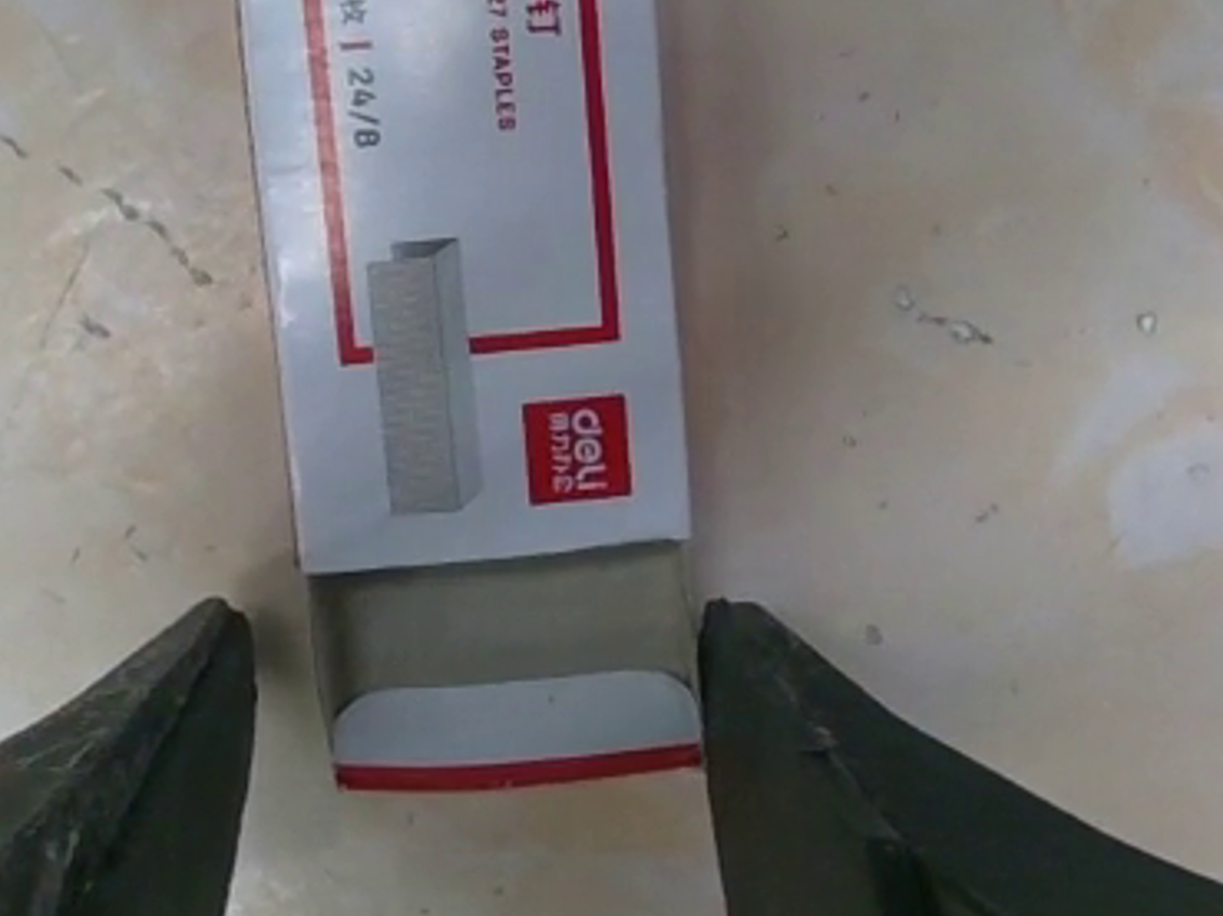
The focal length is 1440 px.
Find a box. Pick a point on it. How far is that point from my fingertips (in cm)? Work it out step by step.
Where the fingertips would meet: pixel (485, 631), depth ≈ 14.9 cm
Box: pixel (447, 34), depth ≈ 13.2 cm
Forward = object depth - fingertip depth = 13.2 - 14.9 = -1.7 cm
Right of the fingertips ≈ -0.3 cm
Down from the fingertips ≈ -5.7 cm
Total distance = √(forward² + right² + down²) = √((-1.7)² + (-0.3)² + (-5.7)²) = 6.0 cm
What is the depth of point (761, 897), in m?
0.113
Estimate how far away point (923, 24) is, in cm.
14.4
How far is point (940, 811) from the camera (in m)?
0.090
